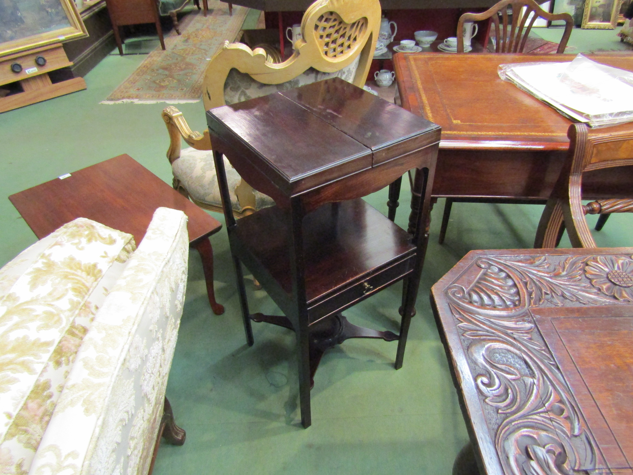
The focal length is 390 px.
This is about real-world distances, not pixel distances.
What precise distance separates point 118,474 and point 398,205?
1163 millimetres

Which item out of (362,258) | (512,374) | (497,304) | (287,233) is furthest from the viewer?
(362,258)

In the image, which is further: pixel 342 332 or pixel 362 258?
pixel 342 332

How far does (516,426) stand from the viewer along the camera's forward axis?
1.63 ft

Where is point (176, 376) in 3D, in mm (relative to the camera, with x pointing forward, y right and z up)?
(1358, -486, -484)

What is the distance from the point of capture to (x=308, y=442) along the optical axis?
1.18 m

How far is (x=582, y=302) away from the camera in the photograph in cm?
65

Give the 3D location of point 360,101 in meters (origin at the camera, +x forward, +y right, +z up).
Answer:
(0.94, 0.11, 0.33)

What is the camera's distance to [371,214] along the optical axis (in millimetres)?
1142

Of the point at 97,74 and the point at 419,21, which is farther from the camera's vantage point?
the point at 97,74

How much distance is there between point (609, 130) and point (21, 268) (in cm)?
145

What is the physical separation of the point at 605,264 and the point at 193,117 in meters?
2.67

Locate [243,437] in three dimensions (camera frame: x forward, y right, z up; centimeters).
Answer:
(120, -23, -61)

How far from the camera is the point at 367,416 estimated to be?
4.07ft

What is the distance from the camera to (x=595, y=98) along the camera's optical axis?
1.18m

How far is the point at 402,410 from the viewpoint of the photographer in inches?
49.4

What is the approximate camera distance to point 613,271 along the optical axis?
715mm

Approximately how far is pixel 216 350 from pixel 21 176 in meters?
1.82

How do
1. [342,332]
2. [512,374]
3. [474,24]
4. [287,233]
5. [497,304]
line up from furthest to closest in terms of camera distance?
1. [474,24]
2. [342,332]
3. [287,233]
4. [497,304]
5. [512,374]

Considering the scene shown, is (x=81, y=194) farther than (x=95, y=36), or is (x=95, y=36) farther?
(x=95, y=36)

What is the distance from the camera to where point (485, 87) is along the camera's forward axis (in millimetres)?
1341

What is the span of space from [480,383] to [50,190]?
1.56 m

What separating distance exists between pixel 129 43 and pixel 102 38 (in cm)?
38
